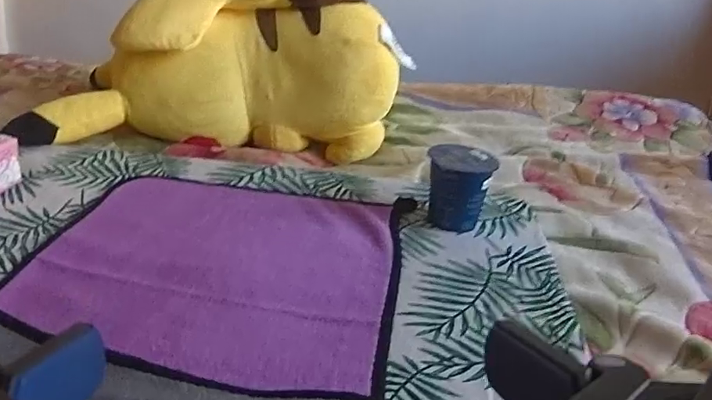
Would you say the dark blue cup located at x=461, y=170 is wider than 3 in?
no
How long is it, the dark blue cup located at x=461, y=170? (Unit: inches)
3.2 in
Tell me the distance between the camera and the floral blanket located at x=674, y=280. (Unit: inches)
18.8 in
In terms of depth, which comes first from the camera: the yellow plush toy located at x=235, y=61 or the dark blue cup located at x=461, y=170?
the dark blue cup
